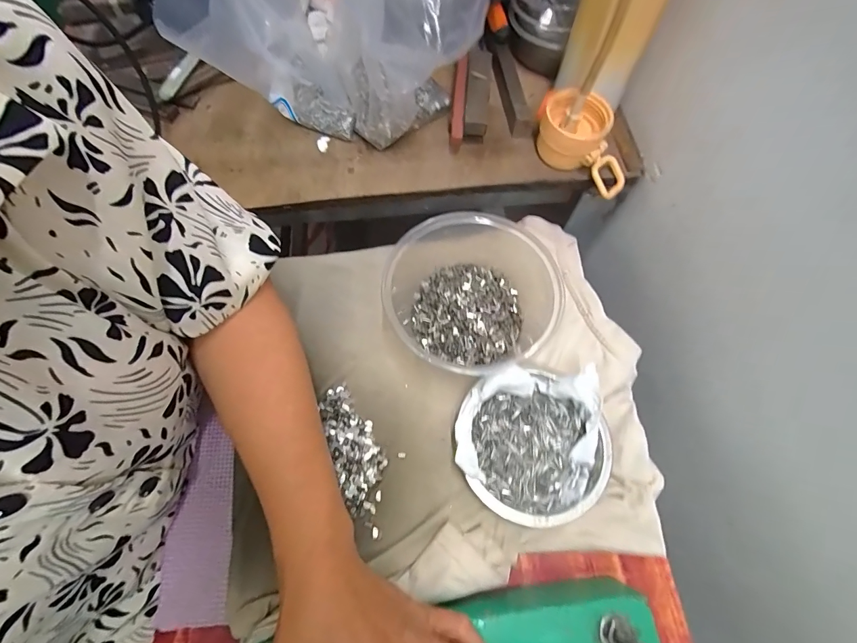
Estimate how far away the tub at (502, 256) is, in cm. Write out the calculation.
Edges: (381, 292), (563, 292)
True size ≈ 16.1 cm
Apparent size = 563 - 381 = 182 px
Focal length ≈ 380 px
Depth = focal length * true size / apparent size = 380 * 16.1 / 182 = 33.6 cm
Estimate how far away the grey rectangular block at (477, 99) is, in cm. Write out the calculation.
Edges: (480, 48), (474, 141)
True size ≈ 10.2 cm
Apparent size = sqrt((480 - 474)^2 + (141 - 48)^2) = 93 px
Depth = focal length * true size / apparent size = 380 * 10.2 / 93 = 41.7 cm
